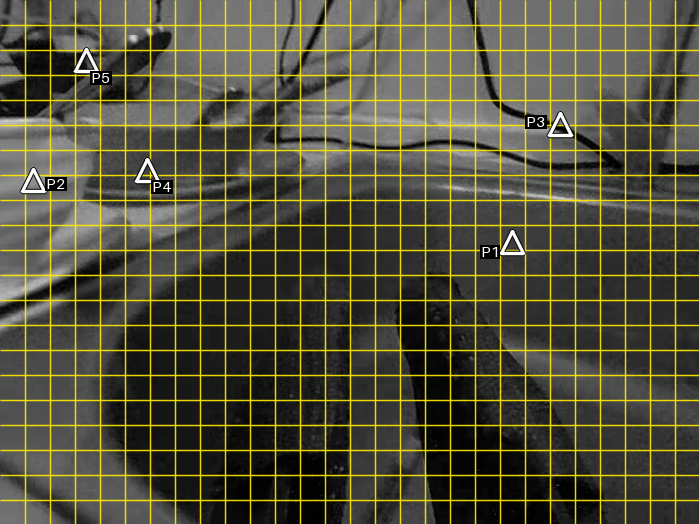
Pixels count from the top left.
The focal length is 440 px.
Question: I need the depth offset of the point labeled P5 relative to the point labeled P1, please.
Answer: Around 0.220 metres

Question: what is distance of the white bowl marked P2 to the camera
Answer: Around 0.176 metres

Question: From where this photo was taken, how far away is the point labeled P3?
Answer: Around 0.408 metres

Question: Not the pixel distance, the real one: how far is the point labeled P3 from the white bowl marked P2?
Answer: Around 0.412 metres

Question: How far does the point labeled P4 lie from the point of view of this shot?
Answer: Around 0.345 metres

